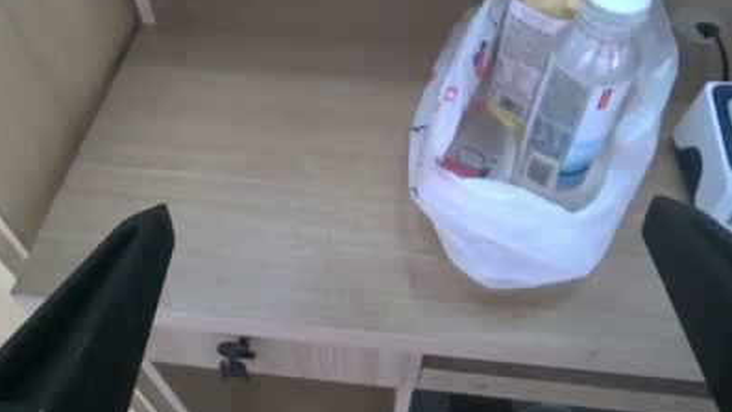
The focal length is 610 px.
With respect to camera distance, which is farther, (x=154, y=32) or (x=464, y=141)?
(x=154, y=32)

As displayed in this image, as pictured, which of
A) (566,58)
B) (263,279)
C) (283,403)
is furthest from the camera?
(283,403)

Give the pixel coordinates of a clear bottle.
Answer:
[585, 80]

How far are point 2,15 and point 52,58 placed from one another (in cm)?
6.6

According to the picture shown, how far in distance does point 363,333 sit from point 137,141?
10.93 inches

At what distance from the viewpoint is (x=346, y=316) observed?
0.46 meters

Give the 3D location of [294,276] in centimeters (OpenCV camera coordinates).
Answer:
(-5.7, 5.6, 47.6)

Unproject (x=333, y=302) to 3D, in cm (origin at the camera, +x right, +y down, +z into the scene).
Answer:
(-2.6, 7.4, 46.3)

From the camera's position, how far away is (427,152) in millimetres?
436

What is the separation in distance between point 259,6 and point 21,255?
0.36 m

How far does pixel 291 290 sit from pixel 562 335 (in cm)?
20.5

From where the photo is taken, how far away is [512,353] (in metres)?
0.46

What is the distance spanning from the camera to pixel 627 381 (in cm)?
52.9

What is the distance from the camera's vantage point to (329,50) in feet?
2.11

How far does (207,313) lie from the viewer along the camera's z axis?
453mm

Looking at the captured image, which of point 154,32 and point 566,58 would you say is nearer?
point 566,58

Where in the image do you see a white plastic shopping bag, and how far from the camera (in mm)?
(500,228), 424 mm

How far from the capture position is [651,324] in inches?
18.12

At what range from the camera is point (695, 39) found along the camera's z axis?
0.66m
